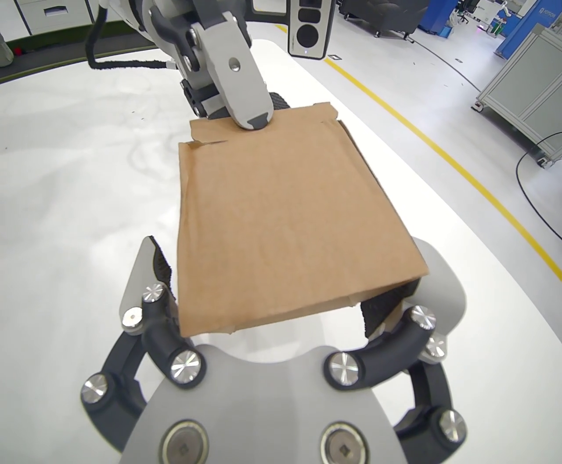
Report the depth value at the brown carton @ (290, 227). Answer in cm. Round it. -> 8 cm.
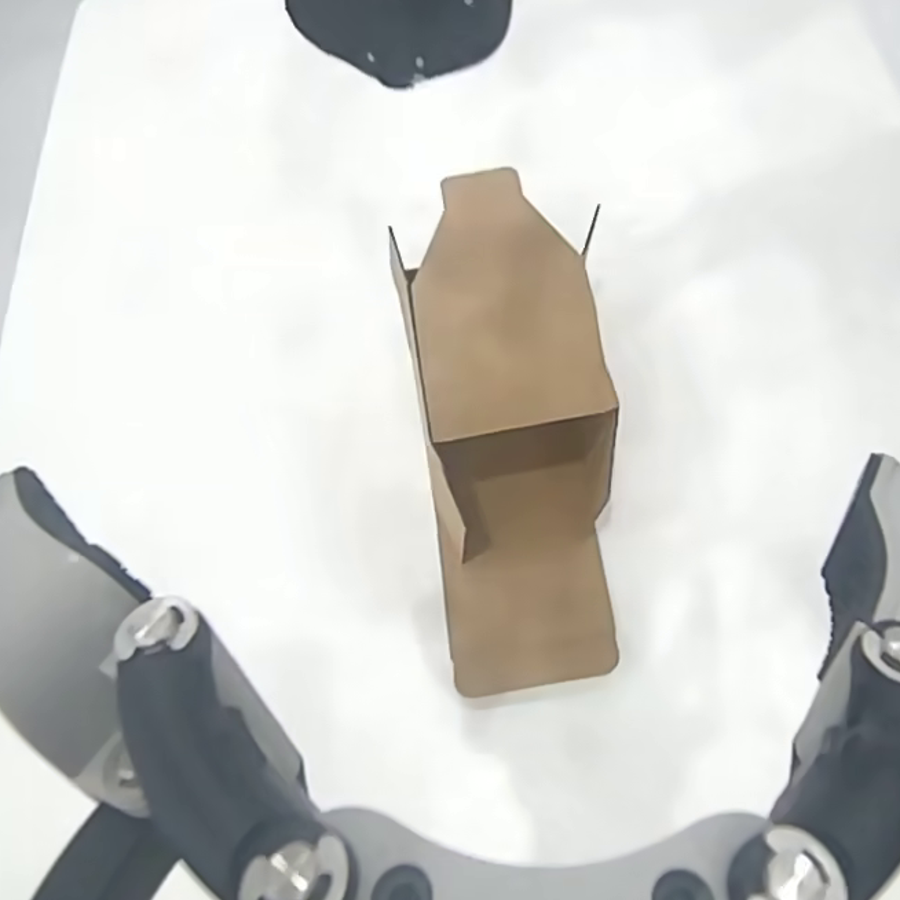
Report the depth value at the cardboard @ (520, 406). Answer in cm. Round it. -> 27 cm.
